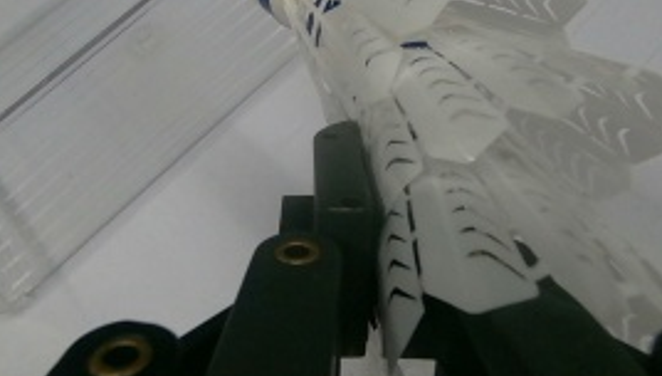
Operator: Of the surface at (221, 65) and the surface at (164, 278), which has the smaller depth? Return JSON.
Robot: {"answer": "surface at (164, 278)"}
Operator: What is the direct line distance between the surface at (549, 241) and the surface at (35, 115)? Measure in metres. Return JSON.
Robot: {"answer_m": 0.264}
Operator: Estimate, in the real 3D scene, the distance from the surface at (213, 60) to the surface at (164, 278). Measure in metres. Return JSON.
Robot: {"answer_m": 0.107}
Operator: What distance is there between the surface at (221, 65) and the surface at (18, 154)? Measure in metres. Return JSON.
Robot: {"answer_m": 0.108}
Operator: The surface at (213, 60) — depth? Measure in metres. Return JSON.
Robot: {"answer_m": 0.257}
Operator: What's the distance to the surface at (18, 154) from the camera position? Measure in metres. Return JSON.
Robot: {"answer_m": 0.257}
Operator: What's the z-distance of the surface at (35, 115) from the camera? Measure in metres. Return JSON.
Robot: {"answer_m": 0.266}
